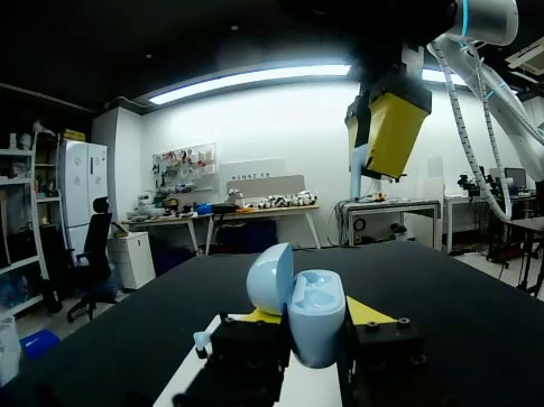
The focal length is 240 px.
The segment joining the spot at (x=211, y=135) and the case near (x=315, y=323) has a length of 350 centimeters.
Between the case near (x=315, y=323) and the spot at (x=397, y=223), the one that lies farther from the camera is the spot at (x=397, y=223).
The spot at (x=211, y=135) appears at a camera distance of 329 centimeters.
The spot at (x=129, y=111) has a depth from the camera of 327 centimeters.
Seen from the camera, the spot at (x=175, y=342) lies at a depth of 25 centimeters.
